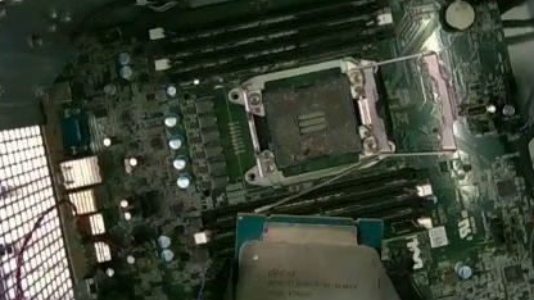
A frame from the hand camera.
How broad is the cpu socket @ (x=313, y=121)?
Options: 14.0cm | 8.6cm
8.6cm
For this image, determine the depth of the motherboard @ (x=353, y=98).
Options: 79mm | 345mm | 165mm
345mm
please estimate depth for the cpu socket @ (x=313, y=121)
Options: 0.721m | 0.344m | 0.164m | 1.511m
0.344m
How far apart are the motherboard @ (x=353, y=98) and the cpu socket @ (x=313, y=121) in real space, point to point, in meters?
0.031m
